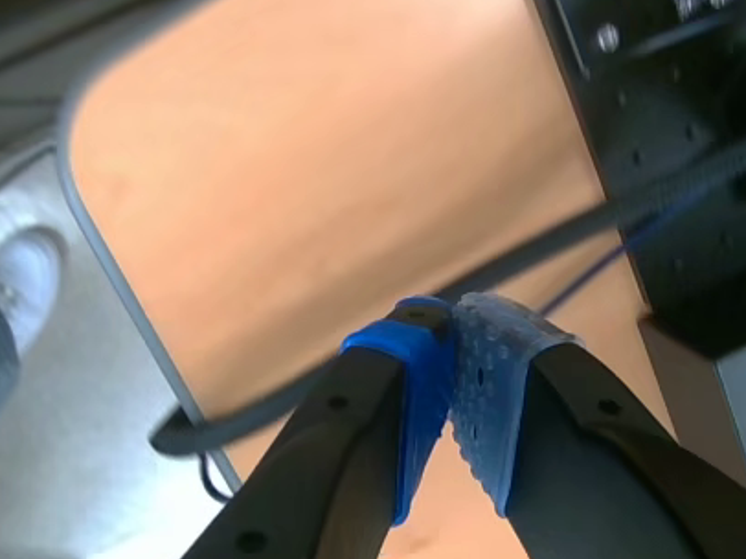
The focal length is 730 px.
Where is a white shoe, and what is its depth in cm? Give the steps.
Pixel: (19, 278)
Edge pixels: (2, 314), (54, 236)
Size in the image = √((54 - 2)² + (314 - 236)²) = 94 px
Physical size ≈ 13.2 cm
Distance = focal length × physical size / size in the image = 730 × 13.2 / 94 = 102.5 cm
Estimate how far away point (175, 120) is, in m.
0.34
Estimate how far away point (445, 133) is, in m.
0.36
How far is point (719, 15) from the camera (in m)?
0.32
